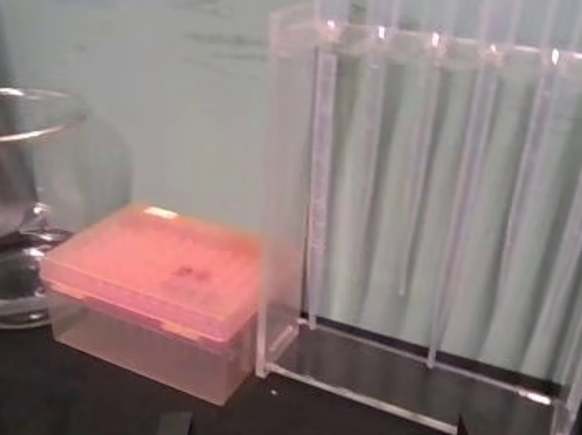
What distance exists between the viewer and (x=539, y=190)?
1.025 feet

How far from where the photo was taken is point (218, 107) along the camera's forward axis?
375 mm

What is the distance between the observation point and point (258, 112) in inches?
14.35

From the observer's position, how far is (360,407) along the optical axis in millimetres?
331

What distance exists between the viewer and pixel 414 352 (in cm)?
37.0

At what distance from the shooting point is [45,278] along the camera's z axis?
13.61 inches

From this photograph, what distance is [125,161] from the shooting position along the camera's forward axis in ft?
1.375

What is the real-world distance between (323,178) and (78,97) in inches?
6.74

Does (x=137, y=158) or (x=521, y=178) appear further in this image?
(x=137, y=158)

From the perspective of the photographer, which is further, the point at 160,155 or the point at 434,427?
the point at 160,155

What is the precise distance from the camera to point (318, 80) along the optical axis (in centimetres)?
33.4

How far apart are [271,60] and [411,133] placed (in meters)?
0.081

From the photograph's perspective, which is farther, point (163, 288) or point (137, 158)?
point (137, 158)

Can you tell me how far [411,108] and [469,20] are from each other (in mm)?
50

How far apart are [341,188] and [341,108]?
44mm

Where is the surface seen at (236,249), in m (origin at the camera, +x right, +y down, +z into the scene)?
(-0.030, 0.018, 0.364)

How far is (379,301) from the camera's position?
1.240 ft

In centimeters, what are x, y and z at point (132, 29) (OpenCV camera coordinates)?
(-9.1, -10.9, 37.8)

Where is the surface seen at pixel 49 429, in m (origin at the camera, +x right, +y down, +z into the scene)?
(-0.114, 0.101, 0.308)

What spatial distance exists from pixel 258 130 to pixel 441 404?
0.177 metres

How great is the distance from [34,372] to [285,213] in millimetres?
157
